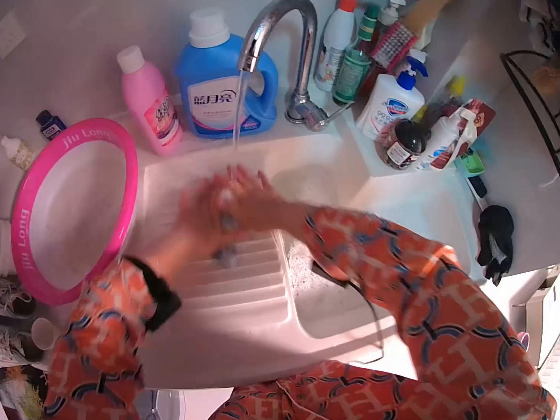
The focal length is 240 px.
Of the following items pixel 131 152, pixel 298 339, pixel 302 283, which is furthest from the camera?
pixel 302 283

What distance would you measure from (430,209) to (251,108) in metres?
0.464

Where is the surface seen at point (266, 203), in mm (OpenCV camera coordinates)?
(-21, -11, 384)

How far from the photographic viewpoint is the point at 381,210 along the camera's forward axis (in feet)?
1.743

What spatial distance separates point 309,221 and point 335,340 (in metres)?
0.216

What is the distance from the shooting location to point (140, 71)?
0.900ft

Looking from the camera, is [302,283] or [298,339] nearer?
[298,339]

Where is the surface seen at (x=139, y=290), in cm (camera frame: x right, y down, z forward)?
(-15.1, 8.6, 21.4)

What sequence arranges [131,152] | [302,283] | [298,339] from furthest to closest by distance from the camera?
1. [302,283]
2. [298,339]
3. [131,152]

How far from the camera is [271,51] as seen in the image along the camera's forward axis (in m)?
0.413

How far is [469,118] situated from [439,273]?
1.137 ft

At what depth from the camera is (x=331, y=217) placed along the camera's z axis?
0.951ft

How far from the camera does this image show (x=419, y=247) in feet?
0.696

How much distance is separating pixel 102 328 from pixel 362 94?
582 millimetres

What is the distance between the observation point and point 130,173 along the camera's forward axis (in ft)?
0.998

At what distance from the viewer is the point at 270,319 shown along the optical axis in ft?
1.183

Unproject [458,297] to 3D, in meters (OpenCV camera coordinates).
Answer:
(0.159, 0.074, 0.154)

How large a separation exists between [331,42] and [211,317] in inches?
21.68

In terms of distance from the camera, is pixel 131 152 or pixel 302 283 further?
pixel 302 283

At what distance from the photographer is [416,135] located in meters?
0.343

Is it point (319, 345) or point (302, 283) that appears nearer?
point (319, 345)

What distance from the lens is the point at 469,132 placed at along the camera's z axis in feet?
1.124

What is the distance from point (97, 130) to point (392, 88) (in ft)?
1.792
